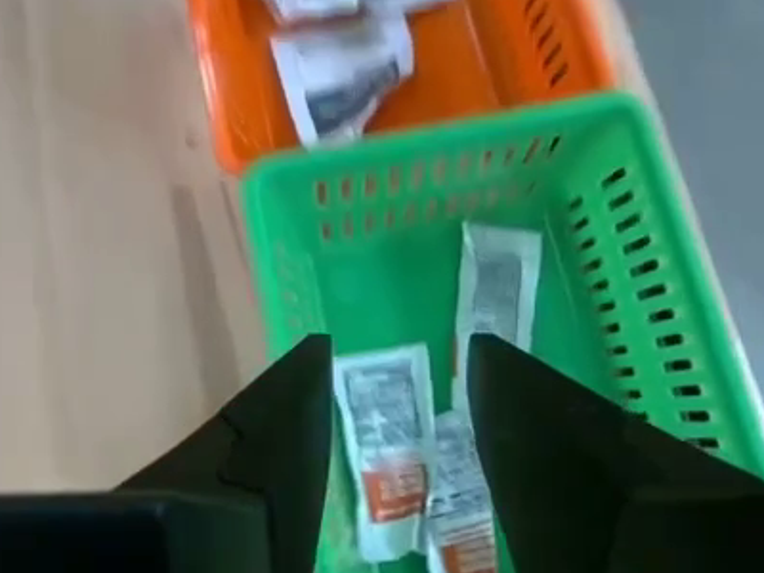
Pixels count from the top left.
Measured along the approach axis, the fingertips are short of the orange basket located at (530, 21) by 4.8in.
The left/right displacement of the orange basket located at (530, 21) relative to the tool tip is 1.9in to the right.
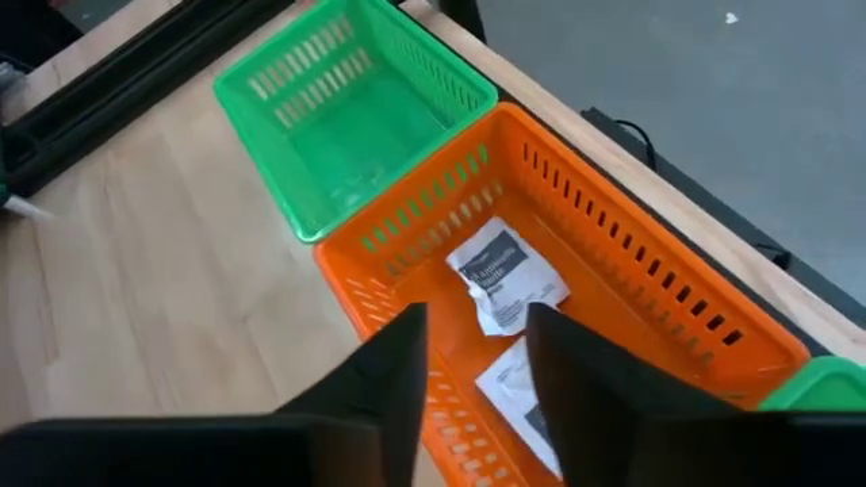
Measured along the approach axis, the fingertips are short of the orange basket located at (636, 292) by 2.9in.
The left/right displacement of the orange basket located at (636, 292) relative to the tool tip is 2.9in to the right.
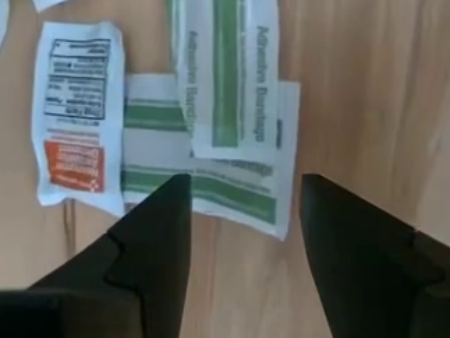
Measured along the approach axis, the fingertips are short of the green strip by 1.2in.
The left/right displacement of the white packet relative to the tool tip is 2.0in to the left.
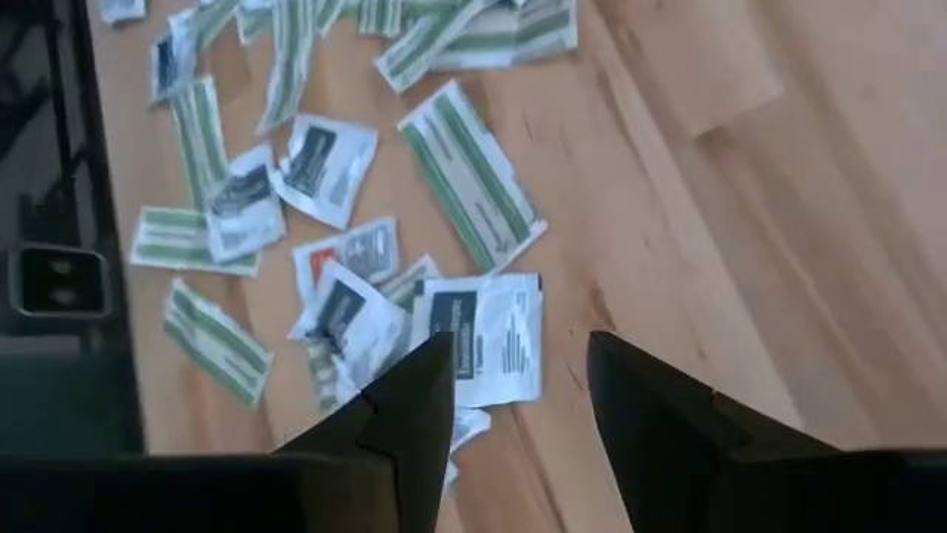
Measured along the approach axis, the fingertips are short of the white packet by 2.9in.
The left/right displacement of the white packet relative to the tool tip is 0.3in to the left.
